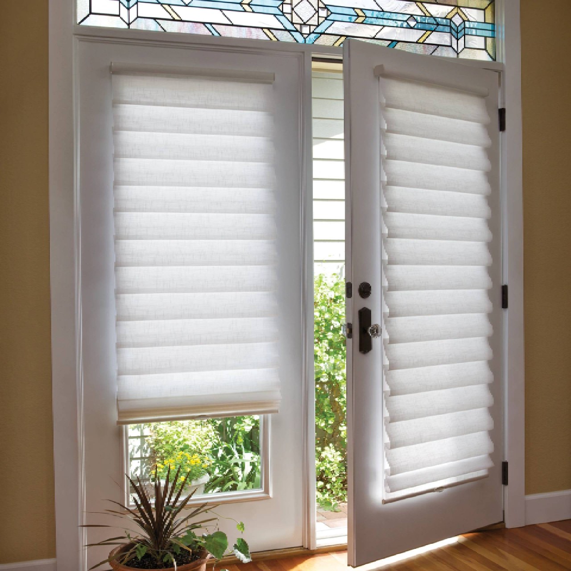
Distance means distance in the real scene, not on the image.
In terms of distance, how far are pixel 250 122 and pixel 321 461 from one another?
6.33 feet

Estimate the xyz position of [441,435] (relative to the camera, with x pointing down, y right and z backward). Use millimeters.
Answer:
(633, 657, -2557)

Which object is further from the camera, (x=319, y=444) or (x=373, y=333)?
(x=319, y=444)

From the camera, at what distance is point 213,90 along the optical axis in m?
2.46

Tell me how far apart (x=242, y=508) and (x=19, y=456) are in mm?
907

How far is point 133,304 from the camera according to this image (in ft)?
7.73

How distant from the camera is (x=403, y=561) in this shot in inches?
98.3

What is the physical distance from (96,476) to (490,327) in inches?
70.2

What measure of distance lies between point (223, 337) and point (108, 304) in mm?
467

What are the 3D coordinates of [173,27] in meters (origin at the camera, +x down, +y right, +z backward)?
(-1.05, -0.45, -2.46)

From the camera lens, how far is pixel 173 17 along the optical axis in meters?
2.46

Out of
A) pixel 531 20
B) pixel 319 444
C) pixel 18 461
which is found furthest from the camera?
pixel 319 444

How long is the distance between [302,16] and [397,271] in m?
1.16

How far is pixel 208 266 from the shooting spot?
2.44 meters

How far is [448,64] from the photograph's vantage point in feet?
8.53

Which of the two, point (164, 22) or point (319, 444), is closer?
point (164, 22)

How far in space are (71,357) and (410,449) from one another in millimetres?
1396

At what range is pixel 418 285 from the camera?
251 centimetres

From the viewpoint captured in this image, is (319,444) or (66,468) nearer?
(66,468)

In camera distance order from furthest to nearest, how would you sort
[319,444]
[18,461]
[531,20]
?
1. [319,444]
2. [531,20]
3. [18,461]

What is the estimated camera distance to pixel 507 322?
2795 millimetres

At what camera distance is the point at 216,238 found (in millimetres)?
2441

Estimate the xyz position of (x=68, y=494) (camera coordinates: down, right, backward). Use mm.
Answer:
(789, -819, -2293)
